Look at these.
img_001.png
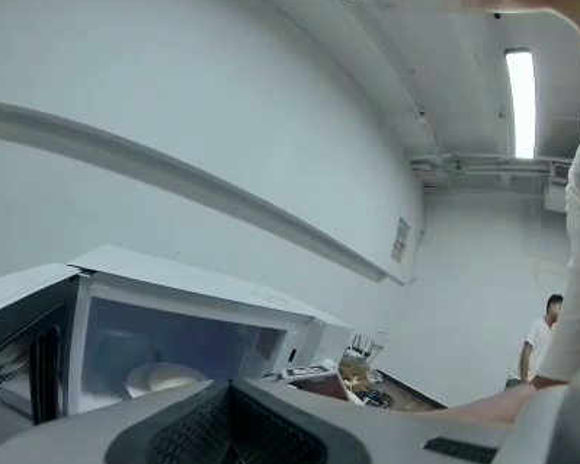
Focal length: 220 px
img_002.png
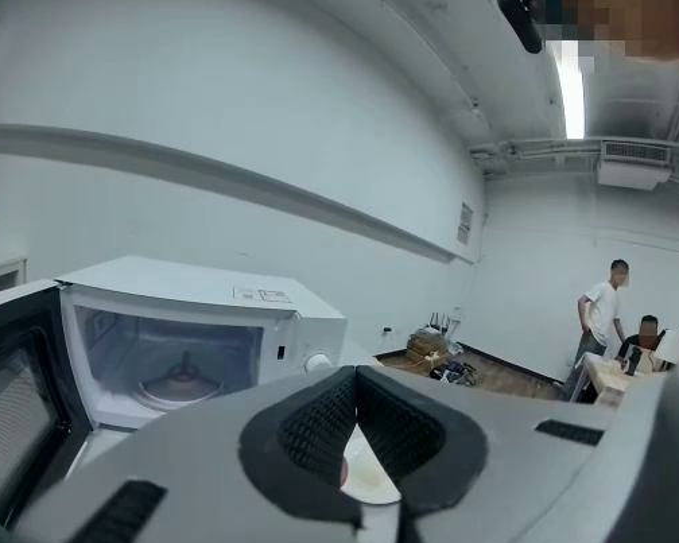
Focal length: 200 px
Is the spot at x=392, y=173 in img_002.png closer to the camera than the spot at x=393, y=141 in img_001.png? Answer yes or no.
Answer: Yes
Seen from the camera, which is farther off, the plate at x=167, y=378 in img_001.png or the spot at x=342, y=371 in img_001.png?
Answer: spot at x=342, y=371 in img_001.png
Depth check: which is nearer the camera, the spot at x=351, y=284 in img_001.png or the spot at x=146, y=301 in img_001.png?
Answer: spot at x=146, y=301 in img_001.png
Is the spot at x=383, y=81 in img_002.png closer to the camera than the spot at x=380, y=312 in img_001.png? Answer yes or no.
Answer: Yes
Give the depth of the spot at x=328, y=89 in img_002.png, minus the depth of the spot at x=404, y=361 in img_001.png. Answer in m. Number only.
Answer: -1.65
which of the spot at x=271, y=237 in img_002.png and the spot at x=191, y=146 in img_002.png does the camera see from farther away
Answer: spot at x=271, y=237 in img_002.png
